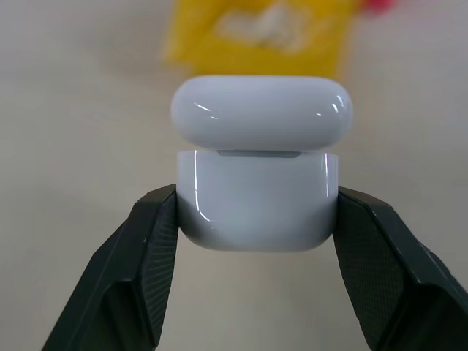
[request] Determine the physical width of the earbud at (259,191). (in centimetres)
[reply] 4.9 cm
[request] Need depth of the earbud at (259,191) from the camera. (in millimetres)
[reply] 85 mm
